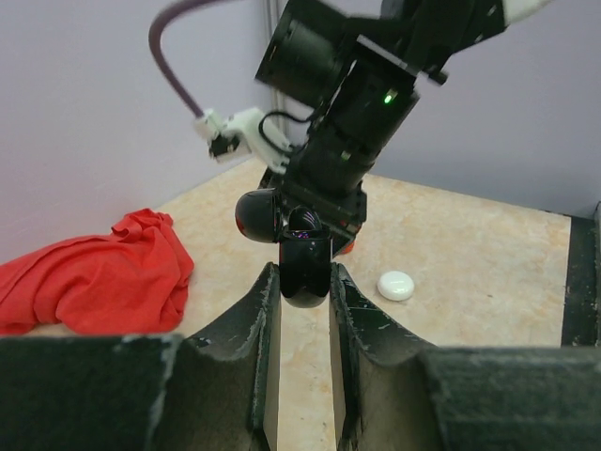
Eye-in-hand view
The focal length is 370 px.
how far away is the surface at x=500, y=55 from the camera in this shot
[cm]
65.4 cm
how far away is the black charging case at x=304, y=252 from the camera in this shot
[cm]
13.1 cm
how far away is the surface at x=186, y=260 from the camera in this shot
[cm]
55.0 cm
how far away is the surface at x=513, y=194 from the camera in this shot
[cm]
75.0 cm
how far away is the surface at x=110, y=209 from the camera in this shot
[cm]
66.5 cm
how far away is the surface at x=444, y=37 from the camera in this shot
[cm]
23.0 cm
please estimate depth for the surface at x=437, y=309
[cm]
47.9 cm
